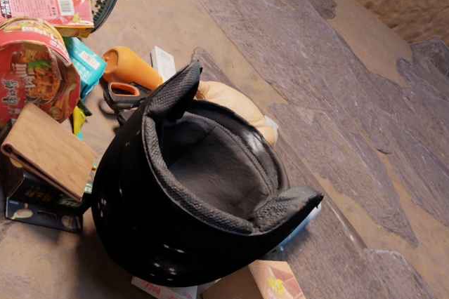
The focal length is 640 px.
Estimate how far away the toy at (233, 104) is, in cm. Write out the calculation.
Edges: (198, 83), (276, 132)
Actual size across the line of sight ≈ 17.7 cm
Size in the image = √((276 - 198)² + (132 - 83)²) = 92 px
Depth = focal length × actual size / size in the image = 640 × 17.7 / 92 = 123.1 cm
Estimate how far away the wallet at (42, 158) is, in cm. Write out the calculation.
Edges: (12, 125), (90, 177)
Actual size across the line of sight ≈ 11.4 cm
Size in the image = √((90 - 12)² + (177 - 125)²) = 94 px
Depth = focal length × actual size / size in the image = 640 × 11.4 / 94 = 77.6 cm
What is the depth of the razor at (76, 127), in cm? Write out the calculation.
Edges: (85, 106), (93, 169)
Actual size across the line of sight ≈ 9.2 cm
Size in the image = √((93 - 85)² + (169 - 106)²) = 64 px
Depth = focal length × actual size / size in the image = 640 × 9.2 / 64 = 92.0 cm
